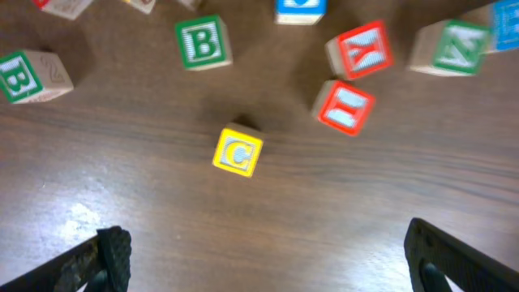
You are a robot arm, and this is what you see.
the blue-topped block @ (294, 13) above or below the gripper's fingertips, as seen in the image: above
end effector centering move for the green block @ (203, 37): 1.5 in left; 2.4 in up
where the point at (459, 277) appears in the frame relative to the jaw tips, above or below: below
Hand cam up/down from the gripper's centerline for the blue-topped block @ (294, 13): up
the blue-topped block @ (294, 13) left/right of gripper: right
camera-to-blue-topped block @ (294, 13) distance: 6.6 in
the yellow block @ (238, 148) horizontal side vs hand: left
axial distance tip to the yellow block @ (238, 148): 4.0 in
